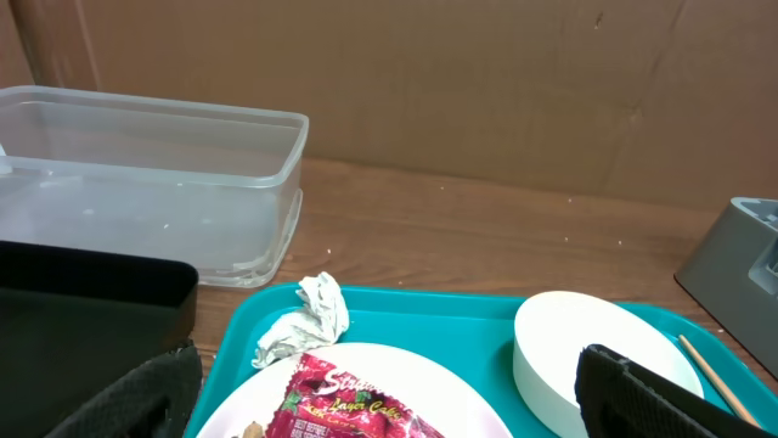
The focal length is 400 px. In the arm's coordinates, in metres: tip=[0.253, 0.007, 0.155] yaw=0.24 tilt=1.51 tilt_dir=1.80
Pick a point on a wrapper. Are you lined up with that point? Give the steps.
Wrapper: at (354, 402)
Where the gripper would land if lowered vertically: below the image
Gap right in the image ≈ -0.002 m
Gap up in the image ≈ 0.066 m
Image right, in the arm's axes = (cos(yaw), sin(yaw)) = (cos(0.24), sin(0.24)) = (0.971, 0.238)
Image up, in the arm's axes = (-sin(yaw), cos(yaw)) = (-0.238, 0.971)
Move = gap right × image right + gap up × image up = -0.002 × (0.971, 0.238) + 0.066 × (-0.238, 0.971) = (-0.018, 0.064) m
Goal = tip + move = (0.253, 0.007) + (-0.018, 0.064) = (0.235, 0.071) m
Length of the move = √((-0.018)² + 0.064²) = 0.066 m
Lined up (within 0.02 m)? 0.066 ≥ 0.02, so no
